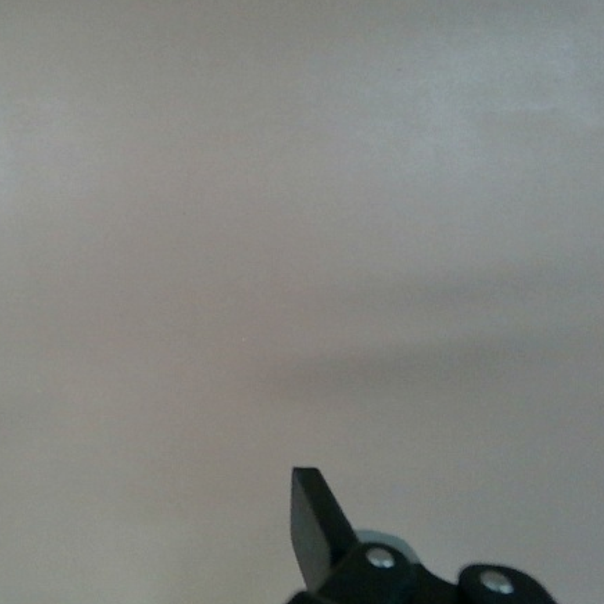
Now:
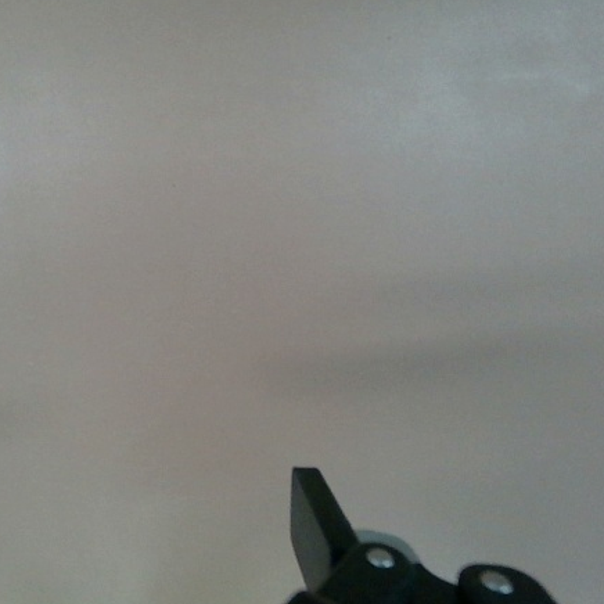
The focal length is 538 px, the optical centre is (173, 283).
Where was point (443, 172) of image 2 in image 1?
[452, 202]
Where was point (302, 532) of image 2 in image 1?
on the gripper
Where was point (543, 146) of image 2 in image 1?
[551, 177]
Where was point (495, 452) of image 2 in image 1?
[502, 480]
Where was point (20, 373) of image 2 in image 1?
[27, 399]
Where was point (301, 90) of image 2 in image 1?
[311, 120]
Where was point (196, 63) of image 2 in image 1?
[207, 92]
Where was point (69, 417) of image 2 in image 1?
[77, 444]
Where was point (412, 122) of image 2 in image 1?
[421, 153]
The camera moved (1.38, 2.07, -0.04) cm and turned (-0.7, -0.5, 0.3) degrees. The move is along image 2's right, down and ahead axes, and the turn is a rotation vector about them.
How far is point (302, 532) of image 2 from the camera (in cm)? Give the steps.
In image 1: it moves with the camera, so can't triangulate
Estimated depth ≈ 13.7 cm
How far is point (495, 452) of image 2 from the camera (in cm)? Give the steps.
In image 1: (502, 480)
Lens distortion: small
Without the rotation = (502, 480) rotated by (0.7, 0.5, -0.3) degrees = (508, 472)
Parallax in y = 472 - 452 = 20 px
Pixels from centre = 472 - 283 = 189 px
Depth = (focal length * move down - pixels from centre * move ahead) / parallax = (538 * 2.07 - 189 * (-0.04)) / 20 = (1113.66 - (-7.56)) / 20 = 1121.22 / 20 = 56.1 cm
